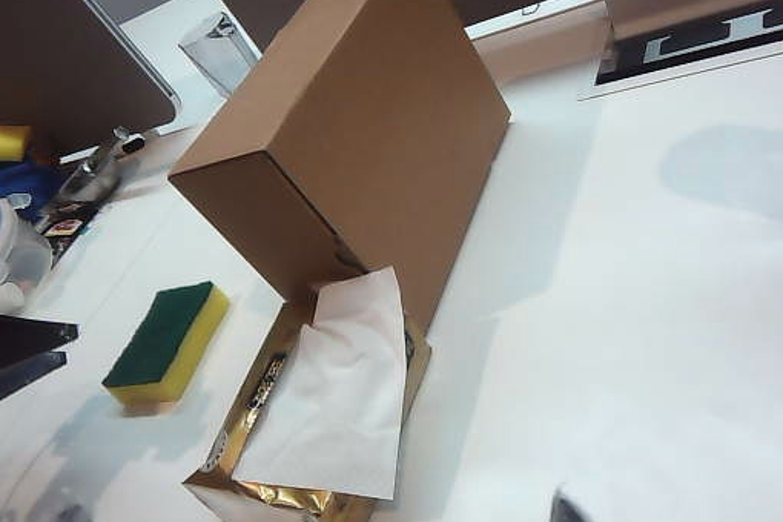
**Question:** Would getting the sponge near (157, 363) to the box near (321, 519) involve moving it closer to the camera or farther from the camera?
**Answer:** closer

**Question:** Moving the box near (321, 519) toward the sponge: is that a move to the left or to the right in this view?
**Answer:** left

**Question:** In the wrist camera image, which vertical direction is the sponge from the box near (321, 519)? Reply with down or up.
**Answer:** up

